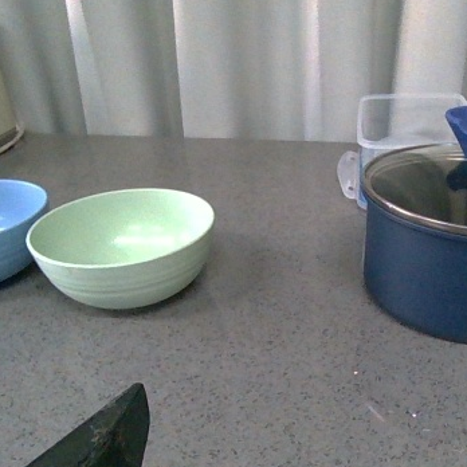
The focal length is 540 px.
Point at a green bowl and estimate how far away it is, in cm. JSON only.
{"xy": [122, 246], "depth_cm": 45.7}
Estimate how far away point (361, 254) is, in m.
0.473
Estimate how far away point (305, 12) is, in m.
0.683
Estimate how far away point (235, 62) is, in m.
0.722
